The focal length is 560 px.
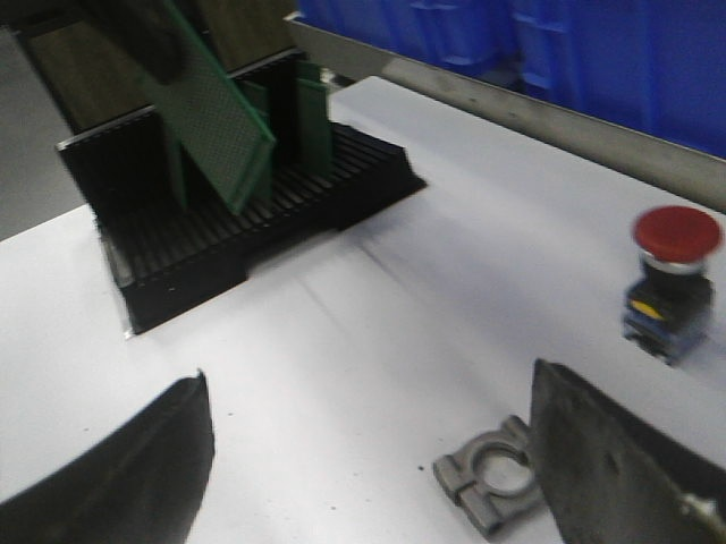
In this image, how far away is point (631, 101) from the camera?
0.42m

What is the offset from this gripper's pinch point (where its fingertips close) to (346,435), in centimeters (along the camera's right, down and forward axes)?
(-1.0, 6.7, 19.6)

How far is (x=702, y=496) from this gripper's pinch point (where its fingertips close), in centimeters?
6.2

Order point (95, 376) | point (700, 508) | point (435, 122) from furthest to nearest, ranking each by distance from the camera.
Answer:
1. point (435, 122)
2. point (95, 376)
3. point (700, 508)

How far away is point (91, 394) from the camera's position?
0.38 meters

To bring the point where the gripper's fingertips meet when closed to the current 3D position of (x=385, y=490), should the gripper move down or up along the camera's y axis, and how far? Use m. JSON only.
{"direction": "down", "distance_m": 0.085}

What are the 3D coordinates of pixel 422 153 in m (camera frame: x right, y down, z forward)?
(0.061, -0.102, 0.538)

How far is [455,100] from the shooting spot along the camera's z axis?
0.60m

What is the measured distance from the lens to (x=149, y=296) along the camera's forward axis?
16.32 inches

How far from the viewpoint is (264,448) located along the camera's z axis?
317 millimetres

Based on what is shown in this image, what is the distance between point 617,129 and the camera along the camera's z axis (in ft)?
1.42

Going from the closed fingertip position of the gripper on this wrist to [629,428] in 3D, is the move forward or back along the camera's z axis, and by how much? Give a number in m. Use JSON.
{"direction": "back", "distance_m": 0.031}

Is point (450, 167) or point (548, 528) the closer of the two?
point (548, 528)

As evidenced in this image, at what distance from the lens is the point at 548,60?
46.1 centimetres

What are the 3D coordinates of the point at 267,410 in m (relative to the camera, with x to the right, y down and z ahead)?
(-0.056, 0.092, 0.338)

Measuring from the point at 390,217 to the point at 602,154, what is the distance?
0.18 m

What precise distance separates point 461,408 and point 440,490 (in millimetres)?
48

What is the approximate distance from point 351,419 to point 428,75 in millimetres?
425

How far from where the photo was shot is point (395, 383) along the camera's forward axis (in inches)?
13.13

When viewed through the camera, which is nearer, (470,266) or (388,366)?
(388,366)

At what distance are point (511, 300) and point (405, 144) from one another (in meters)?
0.24

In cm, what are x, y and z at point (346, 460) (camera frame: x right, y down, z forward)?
(-0.7, 10.8, 30.1)

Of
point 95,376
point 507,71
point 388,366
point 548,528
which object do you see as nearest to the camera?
point 548,528

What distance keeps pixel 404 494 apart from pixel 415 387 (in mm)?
65

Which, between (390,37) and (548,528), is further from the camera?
(390,37)

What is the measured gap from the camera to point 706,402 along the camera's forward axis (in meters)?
0.28

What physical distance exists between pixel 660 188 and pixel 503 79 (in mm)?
186
